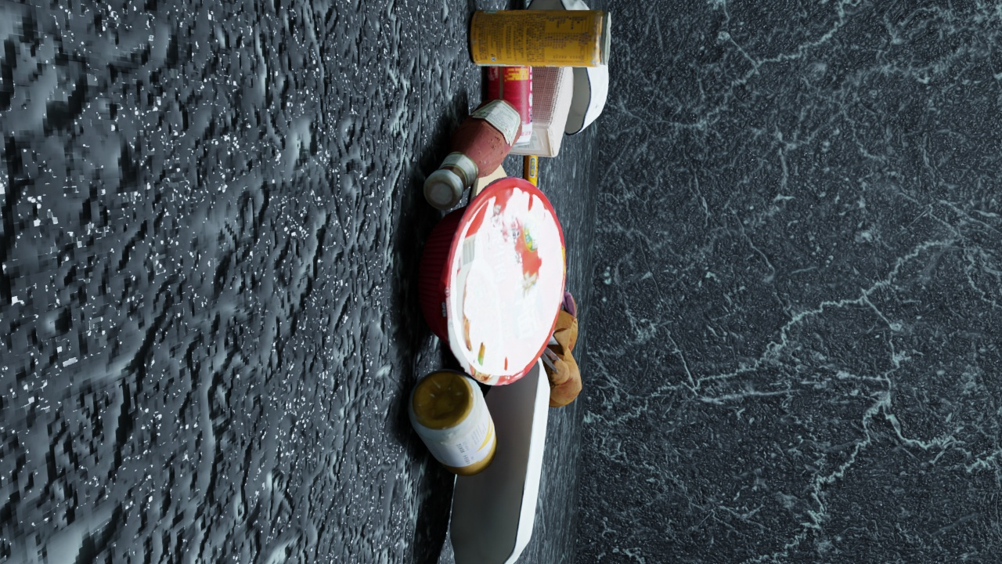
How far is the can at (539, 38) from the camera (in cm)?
76.9
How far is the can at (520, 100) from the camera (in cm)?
85.3
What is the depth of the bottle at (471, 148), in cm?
70.1
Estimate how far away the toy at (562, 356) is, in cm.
120.1
